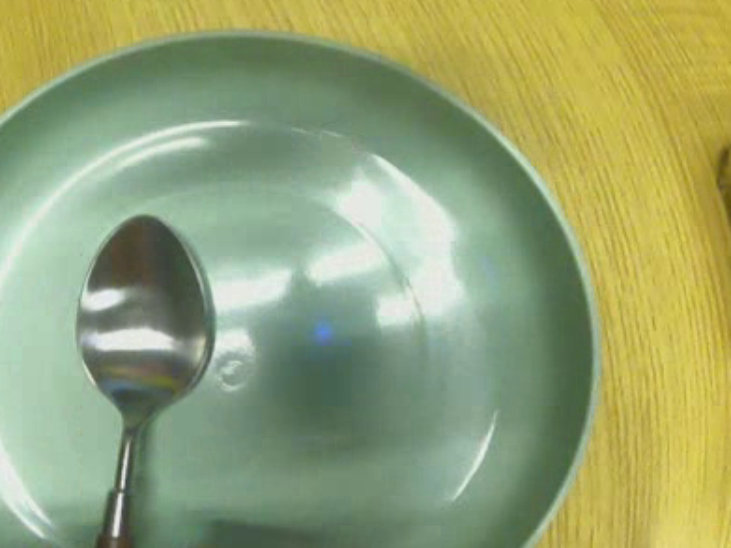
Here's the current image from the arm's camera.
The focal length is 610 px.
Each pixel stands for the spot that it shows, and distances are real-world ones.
Judging from the image, how far is point [154, 343] from point [436, 111]? -> 10.7 cm
Can you see a pale green plate? -> yes
How far is the metal spoon from me, looking through this camera? -> 16.0 cm
